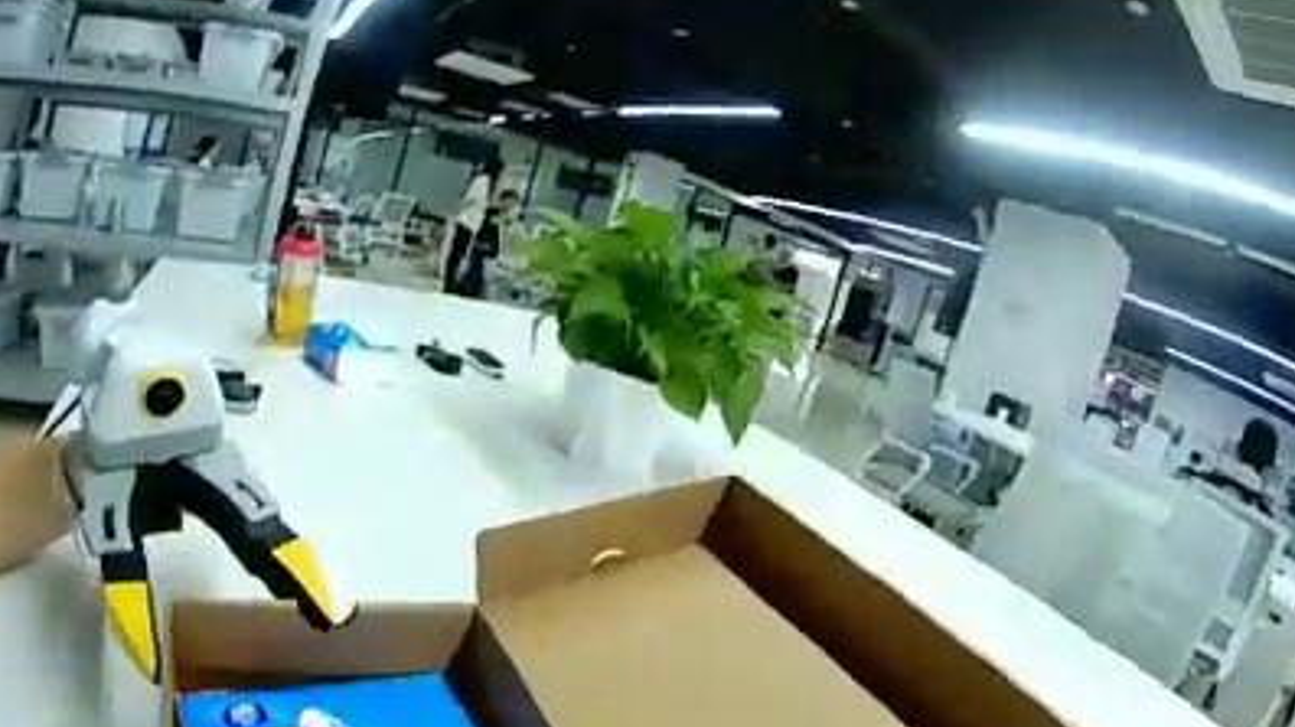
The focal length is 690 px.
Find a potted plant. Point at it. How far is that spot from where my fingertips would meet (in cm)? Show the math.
Where the fingertips would meet: pixel (624, 716), depth ~ 12.8 cm
Potted plant: pixel (667, 317), depth ~ 76.4 cm
Ahead = object depth - fingertip depth = 76.4 - 12.8 = 63.6 cm
Right of the fingertips ~ 10.1 cm
Down from the fingertips ~ -18.8 cm
Total distance = sqrt(ahead**2 + right**2 + down**2) = sqrt(63.6**2 + 10.1**2 + (-18.8)**2) = 67.1 cm
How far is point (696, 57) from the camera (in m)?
4.15
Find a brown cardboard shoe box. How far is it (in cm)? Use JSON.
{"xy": [676, 666], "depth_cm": 29.9}
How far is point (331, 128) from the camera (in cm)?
522.0
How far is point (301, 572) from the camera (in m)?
0.30
